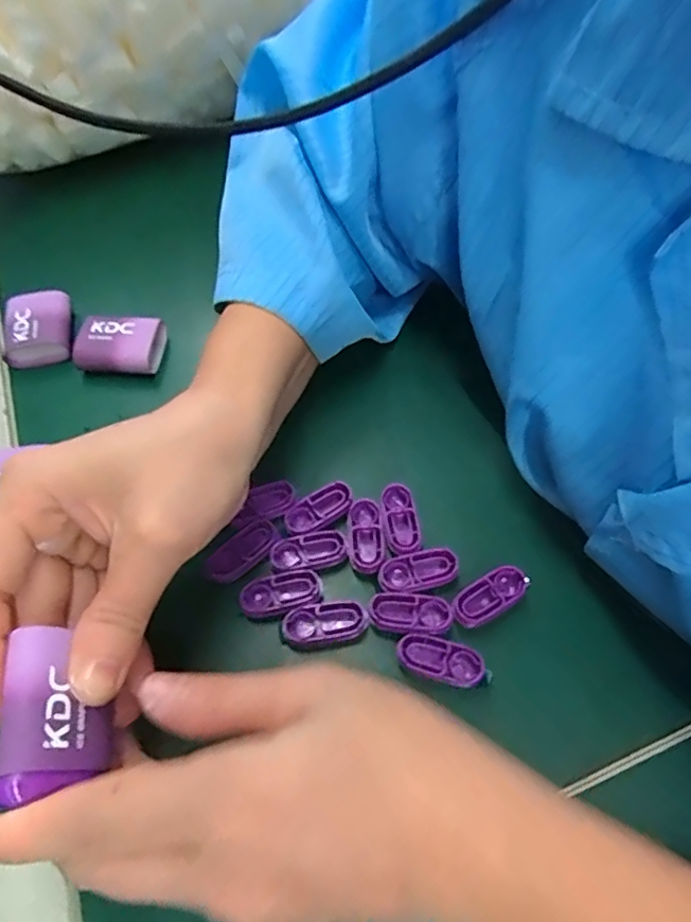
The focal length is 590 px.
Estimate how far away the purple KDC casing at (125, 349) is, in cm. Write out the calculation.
Endpoints: (73, 342), (165, 347)
Actual size ~ 5.1 cm
Size in the image = sqrt((165 - 73)**2 + (347 - 342)**2) = 92 px
Depth = focal length * actual size / size in the image = 590 * 5.1 / 92 = 32.7 cm
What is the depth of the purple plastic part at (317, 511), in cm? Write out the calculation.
Endpoints: (286, 529), (351, 492)
Actual size ~ 3.5 cm
Size in the image = sqrt((351 - 286)**2 + (529 - 492)**2) = 75 px
Depth = focal length * actual size / size in the image = 590 * 3.5 / 75 = 27.5 cm
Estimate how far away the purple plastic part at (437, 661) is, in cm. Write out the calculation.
Endpoints: (396, 647), (488, 675)
Actual size ~ 3.8 cm
Size in the image = sqrt((488 - 396)**2 + (675 - 647)**2) = 96 px
Depth = focal length * actual size / size in the image = 590 * 3.8 / 96 = 23.4 cm
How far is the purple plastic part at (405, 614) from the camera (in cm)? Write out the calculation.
Endpoints: (368, 613), (452, 613)
Actual size ~ 3.5 cm
Size in the image = 452 - 368 = 84 px
Depth = focal length * actual size / size in the image = 590 * 3.5 / 84 = 24.6 cm
